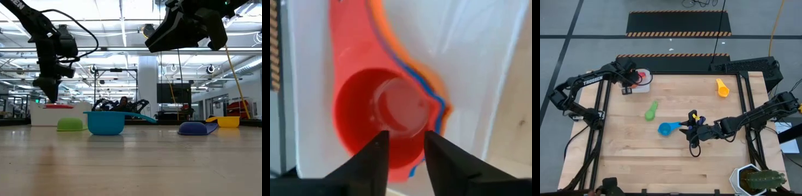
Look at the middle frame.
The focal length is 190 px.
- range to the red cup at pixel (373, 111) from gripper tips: 5.8 cm.
